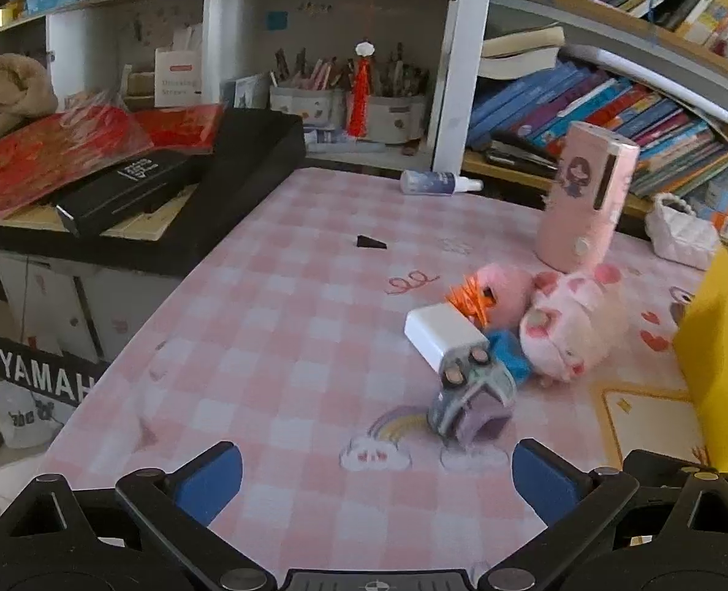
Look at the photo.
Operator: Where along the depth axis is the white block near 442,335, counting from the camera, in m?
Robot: 0.330 m
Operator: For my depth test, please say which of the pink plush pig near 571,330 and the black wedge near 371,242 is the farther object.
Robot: The black wedge
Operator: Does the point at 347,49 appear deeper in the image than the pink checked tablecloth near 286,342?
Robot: Yep
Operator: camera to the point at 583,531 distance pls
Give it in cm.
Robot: 6.5 cm
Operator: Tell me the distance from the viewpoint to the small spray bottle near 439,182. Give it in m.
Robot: 0.616 m
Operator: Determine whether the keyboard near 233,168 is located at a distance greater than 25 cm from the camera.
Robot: Yep
